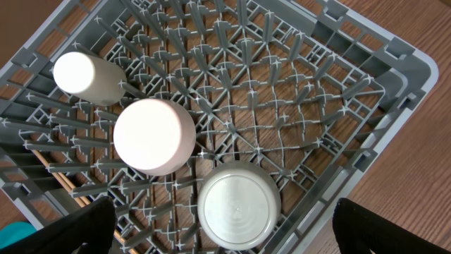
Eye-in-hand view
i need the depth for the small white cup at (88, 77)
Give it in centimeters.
30.7 centimeters.

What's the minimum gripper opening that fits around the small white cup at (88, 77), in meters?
0.061 meters.

